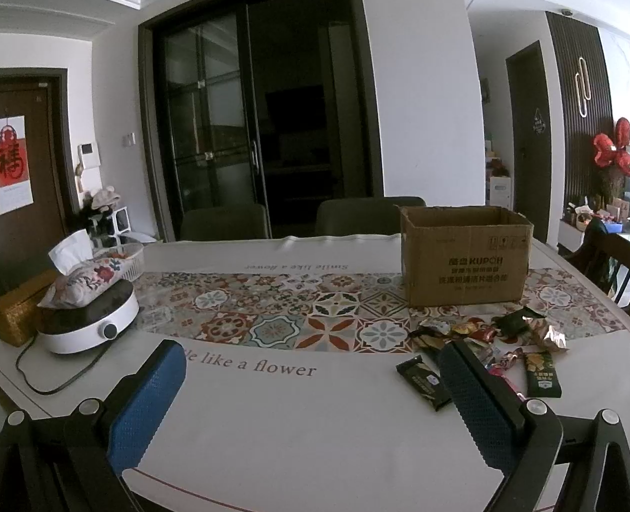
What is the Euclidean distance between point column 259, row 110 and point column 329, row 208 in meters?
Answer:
1.12
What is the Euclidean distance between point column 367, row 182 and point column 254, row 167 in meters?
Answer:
0.70
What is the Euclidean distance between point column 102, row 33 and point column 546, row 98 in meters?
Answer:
3.96
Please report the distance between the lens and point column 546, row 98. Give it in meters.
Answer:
2.01
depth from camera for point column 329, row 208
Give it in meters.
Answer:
1.01
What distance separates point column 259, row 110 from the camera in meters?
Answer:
1.74
